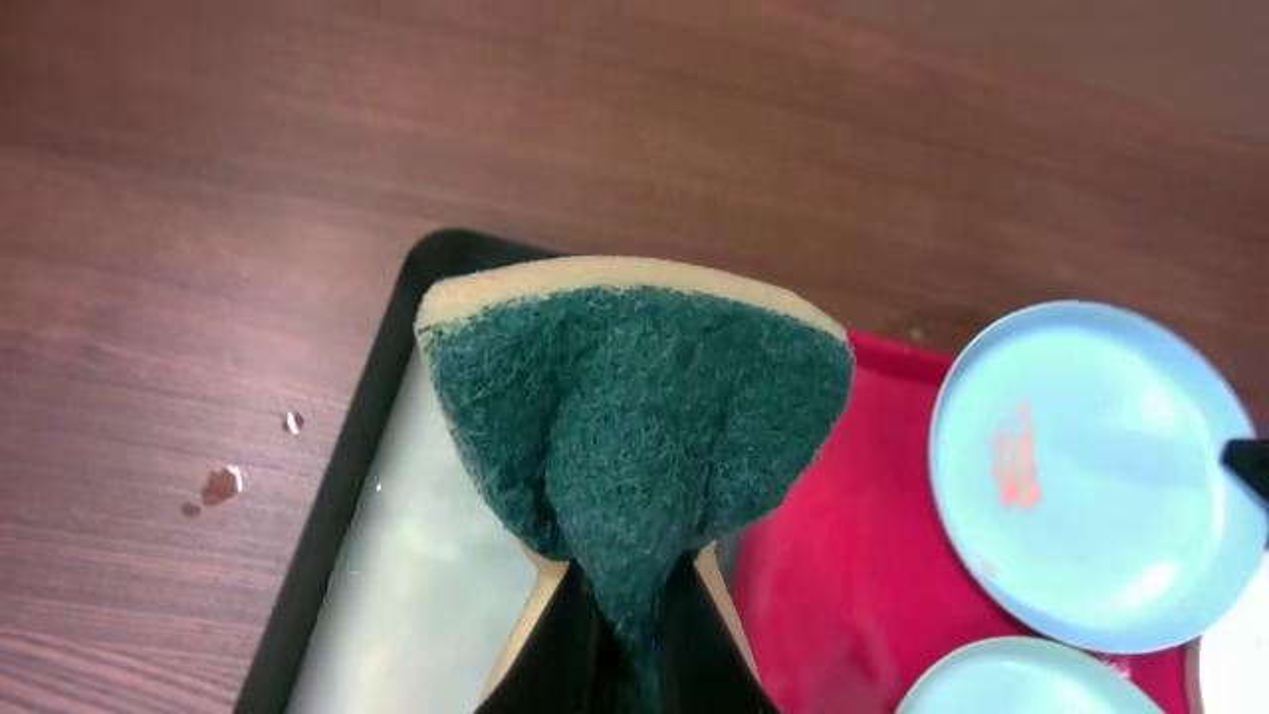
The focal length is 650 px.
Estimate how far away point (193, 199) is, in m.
0.359
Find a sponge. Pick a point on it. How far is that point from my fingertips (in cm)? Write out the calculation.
Where the fingertips would meet: at (629, 586), depth ≈ 9.5 cm
Sponge: at (641, 375), depth ≈ 7.6 cm
Ahead = object depth - fingertip depth = 7.6 - 9.5 = -1.9 cm
Right of the fingertips ≈ 0.2 cm
Down from the fingertips ≈ -3.2 cm
Straight-line distance = √(ahead² + right² + down²) = √((-1.9)² + 0.2² + (-3.2)²) = 3.7 cm
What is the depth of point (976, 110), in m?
0.470
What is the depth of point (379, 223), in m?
0.371
